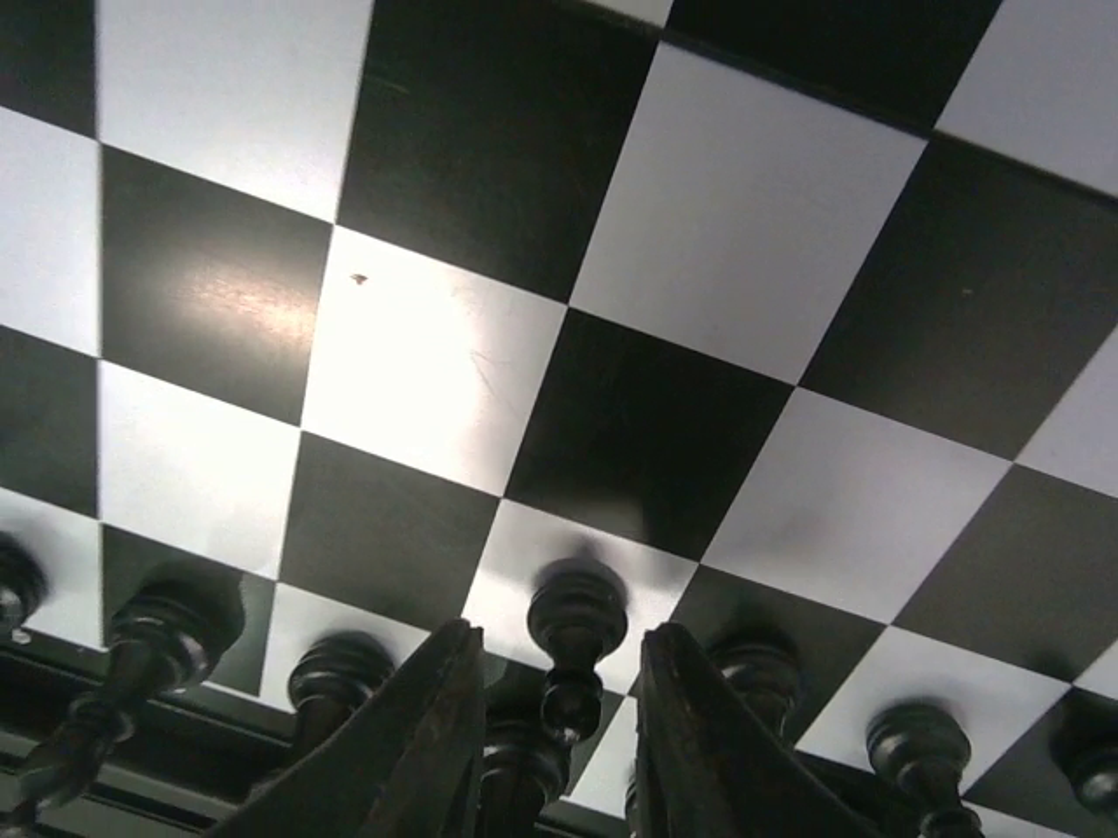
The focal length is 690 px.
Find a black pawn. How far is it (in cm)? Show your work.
Pixel: (917, 746)
Opposite edges: (881, 777), (964, 767)
Size in the image = sqrt((964 - 881)^2 + (777 - 767)^2) = 84 px
Actual size ≈ 1.3 cm
Depth = focal length * actual size / size in the image = 690 * 1.3 / 84 = 10.7 cm
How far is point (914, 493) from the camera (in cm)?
9.4
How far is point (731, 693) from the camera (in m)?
0.071
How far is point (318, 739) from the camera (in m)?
0.109
